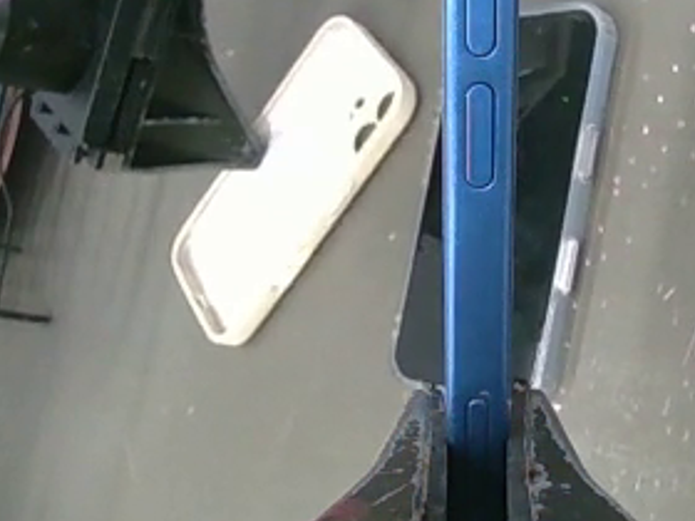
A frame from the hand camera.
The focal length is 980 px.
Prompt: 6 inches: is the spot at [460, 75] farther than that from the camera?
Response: no

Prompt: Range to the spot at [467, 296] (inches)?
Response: Depth: 4.3 inches.

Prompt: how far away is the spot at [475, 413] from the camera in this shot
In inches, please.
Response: 4.5 inches, roughly.

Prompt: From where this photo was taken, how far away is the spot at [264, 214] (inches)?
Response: Depth: 18.6 inches.

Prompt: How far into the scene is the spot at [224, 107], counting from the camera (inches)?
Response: The depth is 17.4 inches.

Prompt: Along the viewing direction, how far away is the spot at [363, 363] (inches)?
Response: About 16.0 inches.

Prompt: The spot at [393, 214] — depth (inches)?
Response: Somewhere near 16.3 inches.

